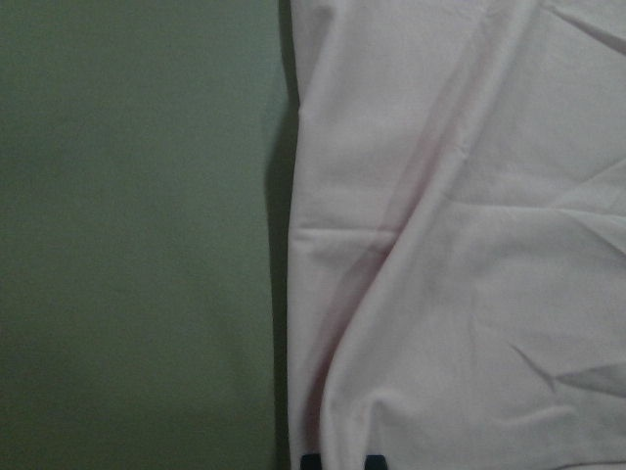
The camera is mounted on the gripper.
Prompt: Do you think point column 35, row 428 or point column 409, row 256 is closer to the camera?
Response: point column 35, row 428

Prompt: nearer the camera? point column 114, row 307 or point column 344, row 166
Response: point column 114, row 307

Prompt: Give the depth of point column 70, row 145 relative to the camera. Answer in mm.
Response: 165 millimeters

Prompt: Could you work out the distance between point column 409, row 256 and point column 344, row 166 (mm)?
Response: 45 millimeters

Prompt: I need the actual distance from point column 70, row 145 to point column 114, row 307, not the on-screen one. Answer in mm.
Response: 62 millimeters

